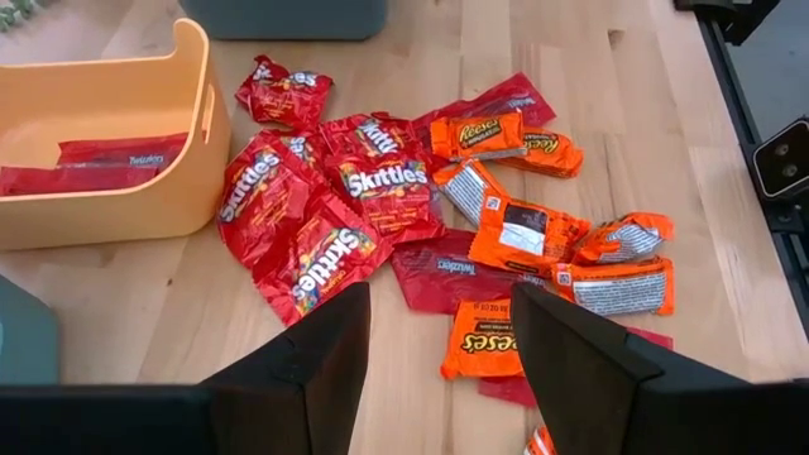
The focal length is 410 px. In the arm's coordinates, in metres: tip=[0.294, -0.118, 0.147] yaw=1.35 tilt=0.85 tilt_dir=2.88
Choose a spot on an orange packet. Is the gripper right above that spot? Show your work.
Orange packet: pixel (482, 349)
Where the gripper would land: (415, 386)
Gap right in the image ≈ 0.038 m
Gap up in the image ≈ 0.018 m
Image right, in the arm's axes = (cos(yaw), sin(yaw)) = (cos(1.35), sin(1.35)) = (0.219, 0.976)
Image up, in the arm's axes = (-sin(yaw), cos(yaw)) = (-0.976, 0.219)
Move = gap right × image right + gap up × image up = 0.038 × (0.219, 0.976) + 0.018 × (-0.976, 0.219) = (-0.009, 0.041) m
Target = tip + move = (0.294, -0.118) + (-0.009, 0.041) = (0.285, -0.077) m
Length of the move = √((-0.009)² + 0.041²) = 0.042 m
Lined up (within 0.02 m)? 0.042 ≥ 0.02, so no
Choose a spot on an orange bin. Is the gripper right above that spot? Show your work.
Orange bin: pixel (139, 96)
Where the gripper would land: (415, 386)
Gap right in the image ≈ -0.217 m
Gap up in the image ≈ 0.212 m
Image right, in the arm's axes = (cos(yaw), sin(yaw)) = (cos(1.35), sin(1.35)) = (0.219, 0.976)
Image up, in the arm's axes = (-sin(yaw), cos(yaw)) = (-0.976, 0.219)
Move = gap right × image right + gap up × image up = -0.217 × (0.219, 0.976) + 0.212 × (-0.976, 0.219) = (-0.254, -0.165) m
Target = tip + move = (0.294, -0.118) + (-0.254, -0.165) = (0.040, -0.283) m
Length of the move = √((-0.254)² + (-0.165)²) = 0.303 m
Lined up (within 0.02 m)? 0.303 ≥ 0.02, so no
